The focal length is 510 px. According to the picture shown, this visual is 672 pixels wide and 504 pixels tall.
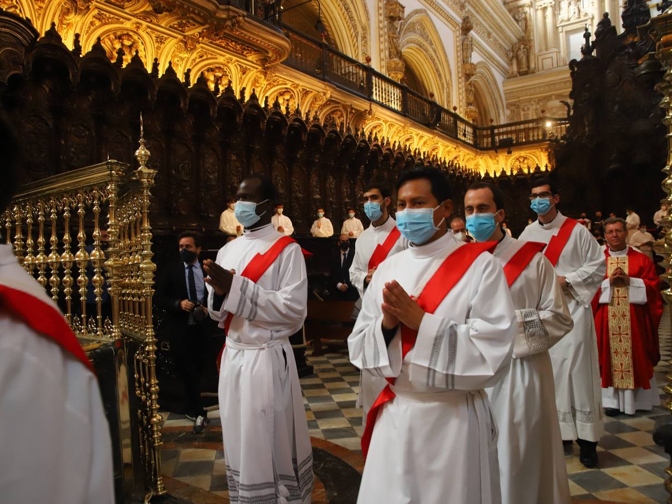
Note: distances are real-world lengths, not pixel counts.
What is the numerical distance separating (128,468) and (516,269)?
2.57m

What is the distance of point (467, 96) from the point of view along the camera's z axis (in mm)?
24681

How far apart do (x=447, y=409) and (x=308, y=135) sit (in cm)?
1161

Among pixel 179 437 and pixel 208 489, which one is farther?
pixel 179 437

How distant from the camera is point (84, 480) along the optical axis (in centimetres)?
95

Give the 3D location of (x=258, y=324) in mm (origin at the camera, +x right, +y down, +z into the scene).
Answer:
(-466, 436, 3090)

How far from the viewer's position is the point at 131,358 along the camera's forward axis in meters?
3.29

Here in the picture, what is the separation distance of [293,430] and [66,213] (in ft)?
6.39

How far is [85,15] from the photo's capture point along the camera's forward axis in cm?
880

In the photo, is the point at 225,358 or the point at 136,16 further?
the point at 136,16

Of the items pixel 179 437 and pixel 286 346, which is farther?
pixel 179 437

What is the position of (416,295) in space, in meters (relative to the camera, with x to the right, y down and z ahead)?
(0.33, 0.18, 2.10)

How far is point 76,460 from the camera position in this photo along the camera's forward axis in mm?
941

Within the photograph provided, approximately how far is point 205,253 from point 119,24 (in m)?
4.78

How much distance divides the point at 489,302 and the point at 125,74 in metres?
8.56

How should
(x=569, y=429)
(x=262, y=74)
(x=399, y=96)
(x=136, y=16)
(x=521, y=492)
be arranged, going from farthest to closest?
1. (x=399, y=96)
2. (x=262, y=74)
3. (x=136, y=16)
4. (x=569, y=429)
5. (x=521, y=492)

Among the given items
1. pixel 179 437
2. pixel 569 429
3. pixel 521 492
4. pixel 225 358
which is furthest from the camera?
pixel 179 437

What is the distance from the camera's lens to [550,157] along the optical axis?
76.6 feet

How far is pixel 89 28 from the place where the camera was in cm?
894

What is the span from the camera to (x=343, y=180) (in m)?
14.8

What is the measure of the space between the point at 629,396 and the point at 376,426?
4.33 m

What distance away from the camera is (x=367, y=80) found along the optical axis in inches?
632

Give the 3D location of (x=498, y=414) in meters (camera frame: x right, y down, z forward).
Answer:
(0.90, 0.90, 2.86)
